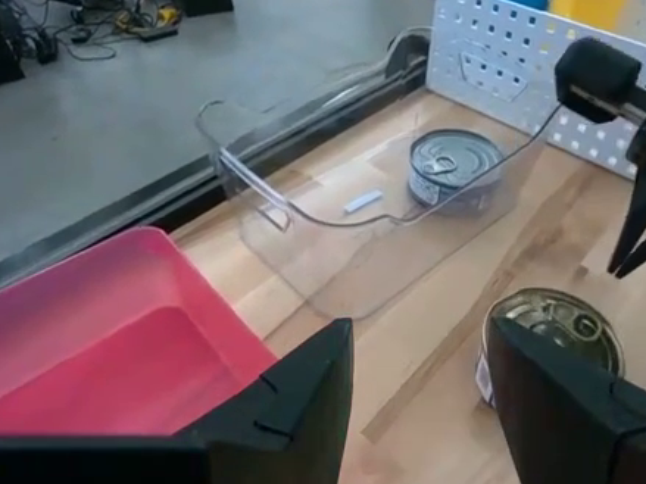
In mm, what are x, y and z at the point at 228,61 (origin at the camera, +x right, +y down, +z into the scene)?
(-473, -929, 2535)

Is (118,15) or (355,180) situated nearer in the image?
(355,180)

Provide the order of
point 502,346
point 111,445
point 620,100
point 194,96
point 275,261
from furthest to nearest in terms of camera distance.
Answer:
1. point 194,96
2. point 275,261
3. point 620,100
4. point 502,346
5. point 111,445

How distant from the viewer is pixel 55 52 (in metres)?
2.544

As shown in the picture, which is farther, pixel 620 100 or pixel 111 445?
pixel 620 100

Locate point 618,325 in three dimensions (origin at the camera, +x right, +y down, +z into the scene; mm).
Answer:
(217, 61, 323)

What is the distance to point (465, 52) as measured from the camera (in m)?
0.501

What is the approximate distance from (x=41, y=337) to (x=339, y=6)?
123.51 inches

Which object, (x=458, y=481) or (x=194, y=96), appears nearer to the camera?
(x=458, y=481)

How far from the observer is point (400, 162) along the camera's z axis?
0.468 metres

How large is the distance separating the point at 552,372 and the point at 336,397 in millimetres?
36

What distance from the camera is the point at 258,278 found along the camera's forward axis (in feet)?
1.222

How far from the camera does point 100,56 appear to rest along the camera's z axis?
8.424 ft

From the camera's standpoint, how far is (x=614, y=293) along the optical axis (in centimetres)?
34.4

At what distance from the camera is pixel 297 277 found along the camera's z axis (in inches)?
14.30

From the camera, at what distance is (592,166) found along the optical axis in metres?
0.453

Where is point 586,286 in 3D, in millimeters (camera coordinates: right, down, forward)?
(206, 34, 350)

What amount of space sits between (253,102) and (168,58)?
2.109ft

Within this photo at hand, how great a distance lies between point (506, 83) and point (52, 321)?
45.4 cm

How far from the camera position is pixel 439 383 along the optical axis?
303 millimetres

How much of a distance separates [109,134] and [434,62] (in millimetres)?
1857

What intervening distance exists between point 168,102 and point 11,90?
0.716 metres

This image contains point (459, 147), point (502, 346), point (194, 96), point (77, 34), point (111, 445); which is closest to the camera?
point (111, 445)
